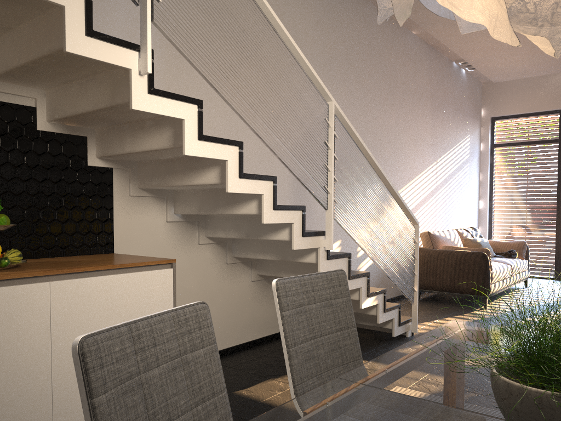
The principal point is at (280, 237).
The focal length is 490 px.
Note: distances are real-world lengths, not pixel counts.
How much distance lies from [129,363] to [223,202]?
2.17 meters

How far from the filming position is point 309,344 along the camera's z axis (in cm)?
171

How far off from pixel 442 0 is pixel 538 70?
801cm

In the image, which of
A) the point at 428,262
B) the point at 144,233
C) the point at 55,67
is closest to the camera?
the point at 55,67

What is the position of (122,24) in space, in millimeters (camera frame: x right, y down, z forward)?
(-993, -1341, 3058)

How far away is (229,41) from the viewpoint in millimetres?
2472

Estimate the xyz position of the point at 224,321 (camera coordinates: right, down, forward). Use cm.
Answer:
(-45, 67, 386)

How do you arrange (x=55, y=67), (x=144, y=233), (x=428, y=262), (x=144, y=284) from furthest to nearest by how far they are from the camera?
(x=428, y=262) → (x=144, y=233) → (x=144, y=284) → (x=55, y=67)

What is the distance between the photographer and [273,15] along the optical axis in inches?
107

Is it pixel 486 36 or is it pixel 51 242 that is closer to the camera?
pixel 51 242

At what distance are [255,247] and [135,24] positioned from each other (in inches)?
68.1

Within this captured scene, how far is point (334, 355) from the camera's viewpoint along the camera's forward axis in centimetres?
180

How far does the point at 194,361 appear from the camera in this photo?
1.15 metres

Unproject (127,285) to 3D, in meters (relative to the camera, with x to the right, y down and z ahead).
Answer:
(-0.77, 0.24, 2.44)

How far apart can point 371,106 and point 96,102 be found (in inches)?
154

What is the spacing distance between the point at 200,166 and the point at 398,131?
4.08m

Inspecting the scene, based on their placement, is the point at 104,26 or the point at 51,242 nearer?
the point at 51,242

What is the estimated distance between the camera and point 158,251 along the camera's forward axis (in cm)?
333

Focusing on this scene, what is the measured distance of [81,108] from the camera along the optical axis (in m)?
2.45

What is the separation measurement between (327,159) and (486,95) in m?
6.94

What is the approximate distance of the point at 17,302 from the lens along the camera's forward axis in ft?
6.64

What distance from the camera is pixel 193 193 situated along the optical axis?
3257mm
